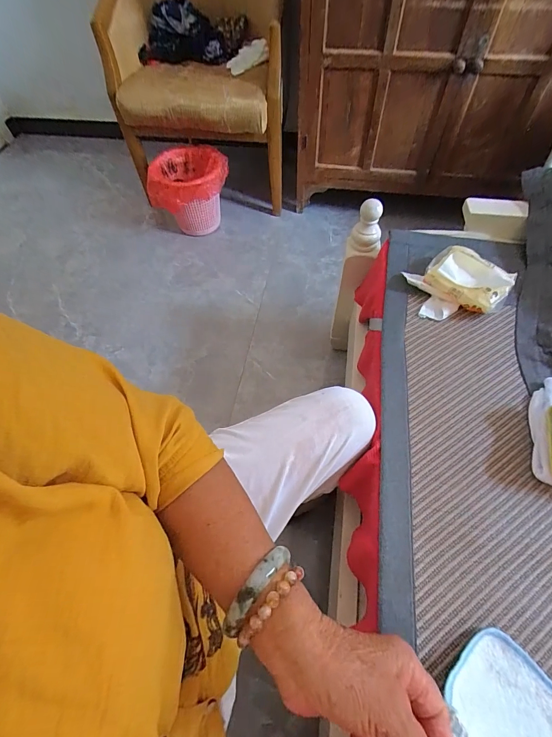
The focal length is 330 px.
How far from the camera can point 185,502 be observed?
273 millimetres

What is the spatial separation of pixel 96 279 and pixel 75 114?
3.793ft

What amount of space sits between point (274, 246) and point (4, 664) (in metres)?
1.361

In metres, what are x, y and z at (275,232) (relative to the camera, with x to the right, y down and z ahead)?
(-0.001, -0.559, 1.392)

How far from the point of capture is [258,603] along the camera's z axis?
0.233 metres

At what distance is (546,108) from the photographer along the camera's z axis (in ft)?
3.664

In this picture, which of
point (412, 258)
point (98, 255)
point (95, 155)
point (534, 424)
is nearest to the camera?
point (534, 424)

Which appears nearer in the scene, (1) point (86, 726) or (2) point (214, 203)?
(1) point (86, 726)

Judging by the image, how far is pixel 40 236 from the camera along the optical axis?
1.466m

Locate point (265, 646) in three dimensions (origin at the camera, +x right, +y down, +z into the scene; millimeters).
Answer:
(-7, 193, 228)

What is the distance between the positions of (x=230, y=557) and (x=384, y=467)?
0.259 m

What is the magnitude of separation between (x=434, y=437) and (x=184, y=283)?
1.067 m

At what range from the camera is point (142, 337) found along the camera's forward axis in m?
1.145

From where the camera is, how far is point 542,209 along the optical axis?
0.643 meters

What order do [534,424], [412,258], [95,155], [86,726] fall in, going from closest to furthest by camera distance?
[86,726], [534,424], [412,258], [95,155]

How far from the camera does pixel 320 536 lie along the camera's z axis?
0.719m

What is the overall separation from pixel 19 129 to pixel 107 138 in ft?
1.993

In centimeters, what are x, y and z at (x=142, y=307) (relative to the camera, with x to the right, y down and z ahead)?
(-47.6, -21.6, 119.8)

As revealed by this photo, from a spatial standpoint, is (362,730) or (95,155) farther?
(95,155)

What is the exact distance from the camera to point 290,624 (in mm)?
228

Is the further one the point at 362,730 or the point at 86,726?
the point at 362,730

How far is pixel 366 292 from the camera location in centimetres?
71.6

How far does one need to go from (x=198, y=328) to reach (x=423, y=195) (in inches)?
41.40
